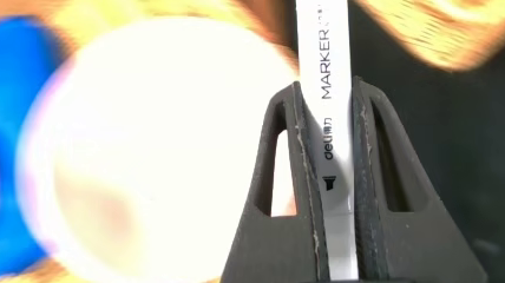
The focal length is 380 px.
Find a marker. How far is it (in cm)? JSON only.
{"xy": [325, 99], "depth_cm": 10.7}
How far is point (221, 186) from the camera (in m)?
0.26
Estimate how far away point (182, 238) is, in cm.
22.9
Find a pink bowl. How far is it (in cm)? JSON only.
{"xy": [159, 158], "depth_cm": 26.4}
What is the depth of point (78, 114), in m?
0.23
